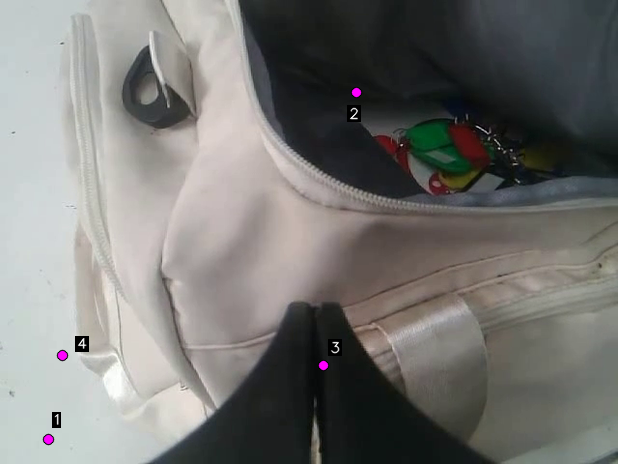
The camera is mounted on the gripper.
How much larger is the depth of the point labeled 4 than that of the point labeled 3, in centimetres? 22.0 cm
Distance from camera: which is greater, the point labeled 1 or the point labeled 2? The point labeled 2
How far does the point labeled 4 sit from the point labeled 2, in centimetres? 26.6 cm
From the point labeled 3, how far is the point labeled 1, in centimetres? 26.8 cm
